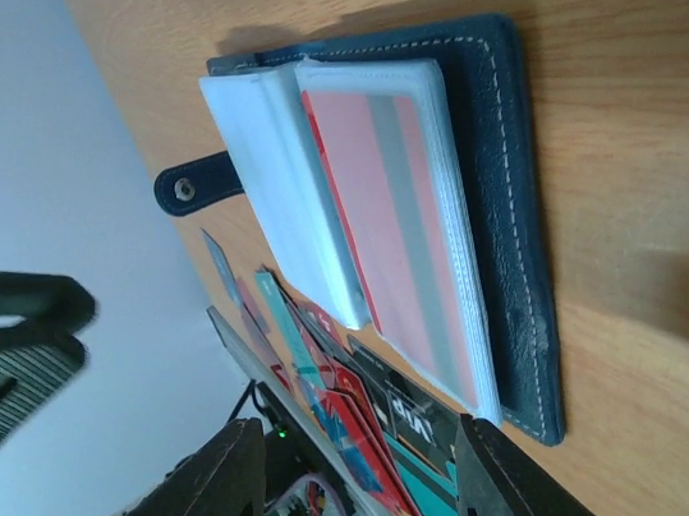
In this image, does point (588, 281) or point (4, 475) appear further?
point (4, 475)

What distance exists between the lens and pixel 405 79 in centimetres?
9.5

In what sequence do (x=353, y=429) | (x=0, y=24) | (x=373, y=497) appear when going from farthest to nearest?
(x=0, y=24)
(x=373, y=497)
(x=353, y=429)

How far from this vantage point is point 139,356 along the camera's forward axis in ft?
2.48

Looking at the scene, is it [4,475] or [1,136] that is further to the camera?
[4,475]

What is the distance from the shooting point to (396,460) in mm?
266

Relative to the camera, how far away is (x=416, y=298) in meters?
0.13

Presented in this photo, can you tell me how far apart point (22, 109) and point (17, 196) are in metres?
0.10

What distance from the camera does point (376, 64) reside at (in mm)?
104

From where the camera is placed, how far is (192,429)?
833mm

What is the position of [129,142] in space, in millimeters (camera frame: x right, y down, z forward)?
(-282, -152, 668)

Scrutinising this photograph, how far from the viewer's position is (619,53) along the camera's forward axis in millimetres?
69

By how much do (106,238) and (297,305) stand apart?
49.0 centimetres

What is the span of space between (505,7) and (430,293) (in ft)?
0.22

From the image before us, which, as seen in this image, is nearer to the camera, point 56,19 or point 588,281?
point 588,281

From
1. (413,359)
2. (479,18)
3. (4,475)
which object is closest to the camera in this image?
(479,18)

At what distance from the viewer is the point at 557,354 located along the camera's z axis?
112 millimetres

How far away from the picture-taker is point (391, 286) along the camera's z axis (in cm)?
14.4

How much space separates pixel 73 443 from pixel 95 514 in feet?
0.46

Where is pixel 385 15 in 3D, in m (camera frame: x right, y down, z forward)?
(0.009, -0.052, 0.108)

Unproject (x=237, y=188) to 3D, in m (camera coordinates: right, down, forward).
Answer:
(-0.049, -0.032, 0.231)

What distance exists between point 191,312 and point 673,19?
2.549ft

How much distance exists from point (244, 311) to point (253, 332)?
3.3 cm
